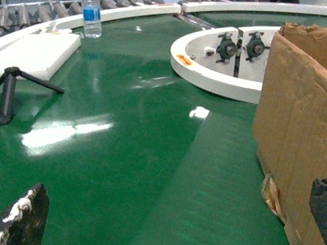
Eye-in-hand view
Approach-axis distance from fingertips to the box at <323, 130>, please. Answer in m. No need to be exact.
approx. 0.16 m

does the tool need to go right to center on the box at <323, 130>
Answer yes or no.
yes

